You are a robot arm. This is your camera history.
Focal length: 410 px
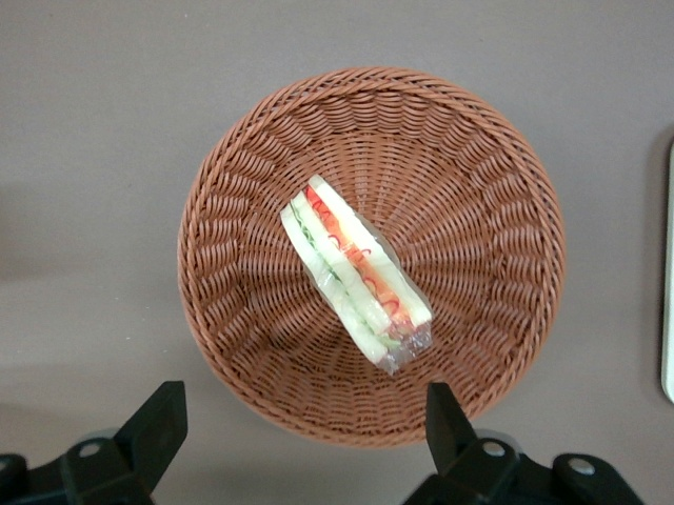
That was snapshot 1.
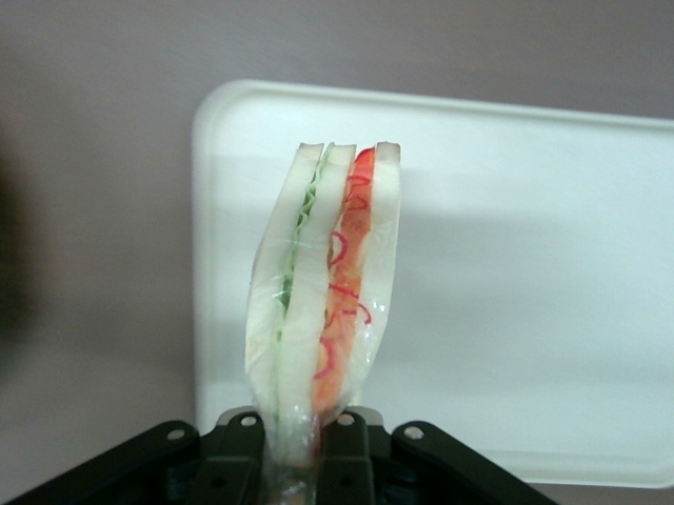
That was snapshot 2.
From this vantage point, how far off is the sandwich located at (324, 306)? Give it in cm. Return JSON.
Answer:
{"value_cm": 14.0}
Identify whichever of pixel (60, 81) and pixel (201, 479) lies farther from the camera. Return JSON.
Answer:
{"value": "pixel (60, 81)"}
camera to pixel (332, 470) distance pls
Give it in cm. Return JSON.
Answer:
{"value_cm": 8.9}
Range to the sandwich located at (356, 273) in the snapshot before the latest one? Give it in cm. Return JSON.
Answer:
{"value_cm": 25.9}
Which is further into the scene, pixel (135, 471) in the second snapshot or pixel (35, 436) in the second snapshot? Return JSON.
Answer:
{"value": "pixel (35, 436) in the second snapshot"}
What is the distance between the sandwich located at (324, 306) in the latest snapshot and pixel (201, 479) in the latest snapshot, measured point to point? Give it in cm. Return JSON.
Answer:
{"value_cm": 6.6}
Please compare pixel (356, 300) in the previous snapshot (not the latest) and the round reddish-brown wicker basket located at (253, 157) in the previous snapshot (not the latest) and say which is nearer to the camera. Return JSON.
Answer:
{"value": "pixel (356, 300) in the previous snapshot (not the latest)"}
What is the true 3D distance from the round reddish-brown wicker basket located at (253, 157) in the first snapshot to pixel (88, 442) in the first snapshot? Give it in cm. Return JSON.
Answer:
{"value_cm": 24.1}
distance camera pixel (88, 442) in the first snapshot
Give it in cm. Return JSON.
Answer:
{"value_cm": 10.5}
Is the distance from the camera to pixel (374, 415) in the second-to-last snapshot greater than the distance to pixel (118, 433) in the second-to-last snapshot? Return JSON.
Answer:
{"value": true}
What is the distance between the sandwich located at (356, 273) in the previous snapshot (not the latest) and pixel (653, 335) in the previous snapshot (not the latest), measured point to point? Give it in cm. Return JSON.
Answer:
{"value_cm": 30.2}
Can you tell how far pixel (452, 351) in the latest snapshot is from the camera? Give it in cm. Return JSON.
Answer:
{"value_cm": 28.8}
